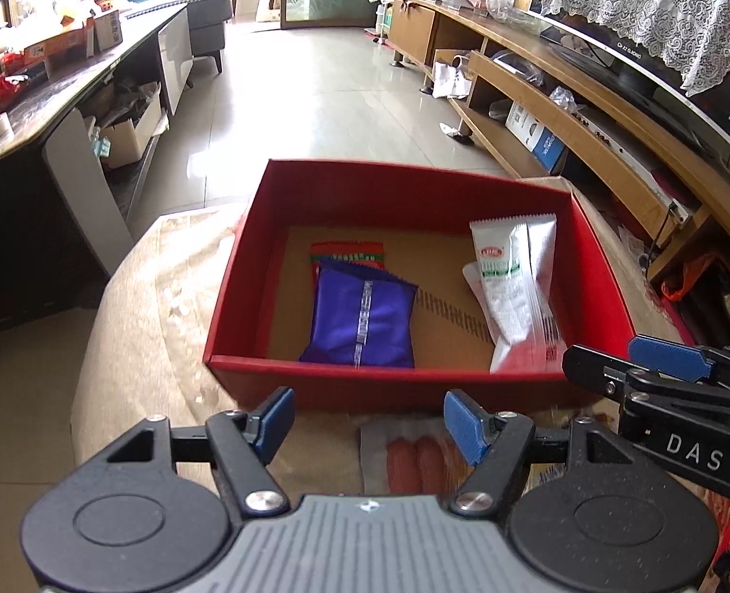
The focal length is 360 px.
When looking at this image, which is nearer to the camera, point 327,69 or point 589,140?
point 589,140

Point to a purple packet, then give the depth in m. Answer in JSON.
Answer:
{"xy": [361, 318], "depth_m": 0.239}

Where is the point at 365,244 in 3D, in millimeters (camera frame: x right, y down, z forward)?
(0, -44, 300)

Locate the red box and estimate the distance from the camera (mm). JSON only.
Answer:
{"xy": [404, 390], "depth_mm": 186}

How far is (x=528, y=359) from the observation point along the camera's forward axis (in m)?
0.222

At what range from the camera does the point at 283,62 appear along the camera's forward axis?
1.389 metres

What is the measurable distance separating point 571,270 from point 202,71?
68.81 inches

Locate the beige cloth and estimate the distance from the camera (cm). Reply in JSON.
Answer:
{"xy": [140, 315], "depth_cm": 25.2}

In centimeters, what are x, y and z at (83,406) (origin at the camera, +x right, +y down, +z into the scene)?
(-22.2, 8.3, 20.5)

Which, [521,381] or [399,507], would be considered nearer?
[399,507]

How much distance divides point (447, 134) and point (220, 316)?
40.67 inches

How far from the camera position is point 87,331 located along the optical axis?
415 mm

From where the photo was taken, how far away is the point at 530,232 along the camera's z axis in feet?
0.841

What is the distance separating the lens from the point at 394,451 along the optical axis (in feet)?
0.673

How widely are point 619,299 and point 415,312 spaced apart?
6.38 inches

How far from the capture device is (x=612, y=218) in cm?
66.1

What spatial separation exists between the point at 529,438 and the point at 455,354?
17.5cm

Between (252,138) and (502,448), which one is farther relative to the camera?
(252,138)

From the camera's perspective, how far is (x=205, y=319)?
0.845 ft

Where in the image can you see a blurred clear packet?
(413, 459)

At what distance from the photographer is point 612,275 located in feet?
0.755
